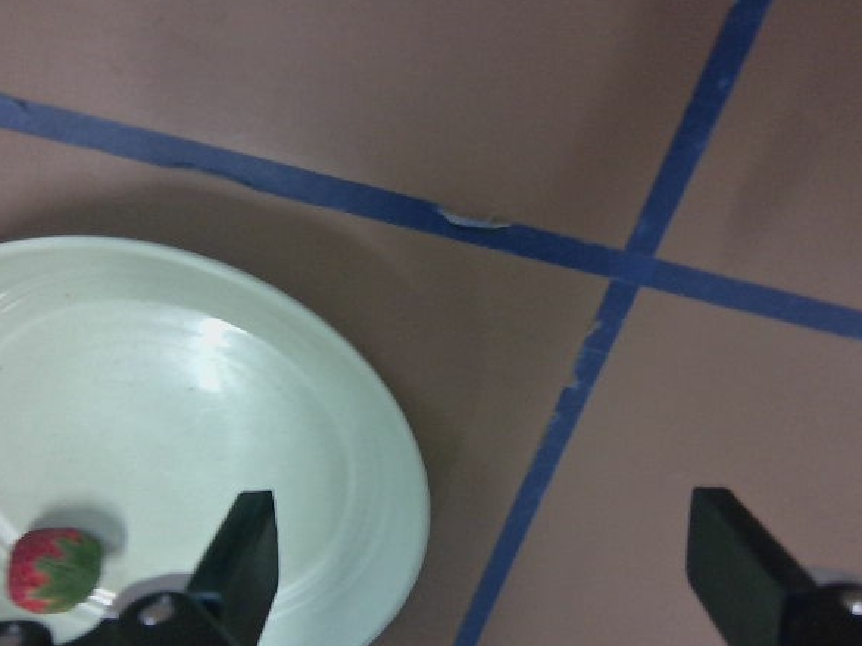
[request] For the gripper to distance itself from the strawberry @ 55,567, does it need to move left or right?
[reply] Right
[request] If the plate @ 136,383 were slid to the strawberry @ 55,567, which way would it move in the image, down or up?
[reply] Down
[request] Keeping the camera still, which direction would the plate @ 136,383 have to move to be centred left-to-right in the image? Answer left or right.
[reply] Right
